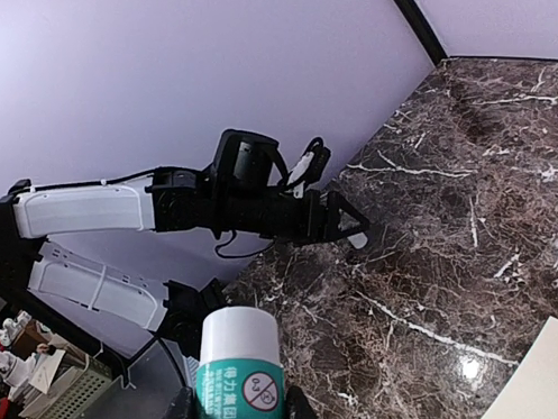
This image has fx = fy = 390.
Depth comparison between the spot at pixel <162, 27> and the spot at pixel <73, 295>: which is farther? Answer in a sentence.
=> It's the spot at pixel <162, 27>.
If you measured from the camera, would the spot at pixel <368, 83> or the spot at pixel <488, 145> be closer? Answer in a sentence.
=> That would be the spot at pixel <488, 145>.
please estimate depth for the spot at pixel <457, 198>
In mm, please. Tell me briefly.
=> Around 507 millimeters.
